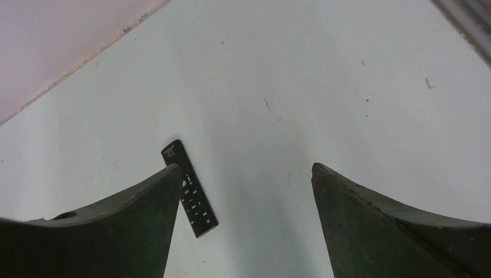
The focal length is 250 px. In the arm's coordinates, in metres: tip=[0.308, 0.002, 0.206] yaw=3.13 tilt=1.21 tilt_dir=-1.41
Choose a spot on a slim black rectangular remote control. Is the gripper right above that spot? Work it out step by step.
Slim black rectangular remote control: pixel (201, 217)
Where the gripper would land: (308, 192)
Offset right in the image ≈ -0.155 m
Offset up in the image ≈ -0.033 m
Image right, in the arm's axes = (cos(yaw), sin(yaw)) = (cos(3.13), sin(3.13)) = (-1.000, 0.012)
Image up, in the arm's axes = (-sin(yaw), cos(yaw)) = (-0.012, -1.000)
Move = offset right × image right + offset up × image up = -0.155 × (-1.000, 0.012) + (-0.033) × (-0.012, -1.000) = (0.155, 0.031) m
Goal = tip + move = (0.308, 0.002) + (0.155, 0.031) = (0.463, 0.033) m
Distance to move = √(0.155² + 0.031²) = 0.158 m
Lined up (within 0.02 m)? 0.158 ≥ 0.02, so no
